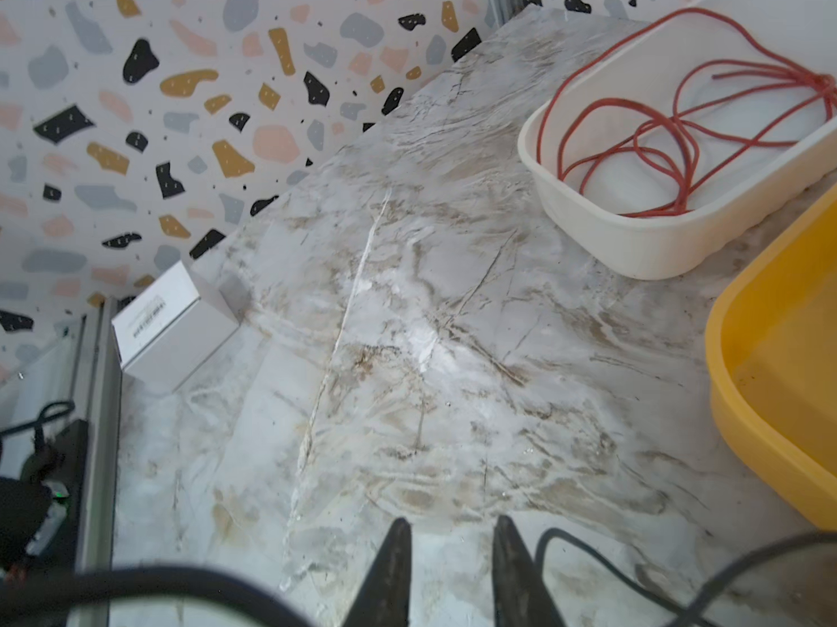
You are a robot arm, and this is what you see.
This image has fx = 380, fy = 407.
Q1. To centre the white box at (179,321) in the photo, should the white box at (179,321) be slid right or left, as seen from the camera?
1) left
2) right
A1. 2) right

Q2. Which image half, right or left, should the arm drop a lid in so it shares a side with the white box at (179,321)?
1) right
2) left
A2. 2) left

